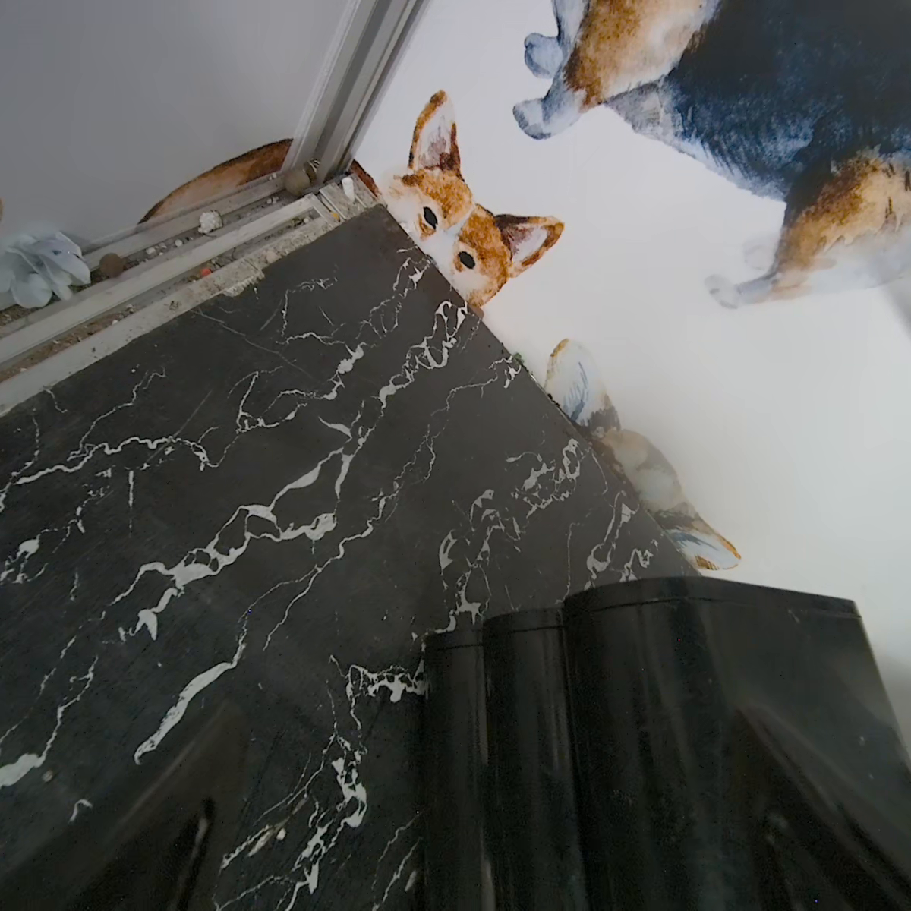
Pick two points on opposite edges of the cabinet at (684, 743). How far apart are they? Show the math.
Actual size ~ 21.9 cm
Edge pixels: (427, 743), (902, 743)
Apparent size = 902 - 427 = 475 px
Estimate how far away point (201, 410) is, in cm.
28.6
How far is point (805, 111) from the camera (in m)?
0.310
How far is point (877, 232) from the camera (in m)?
0.328
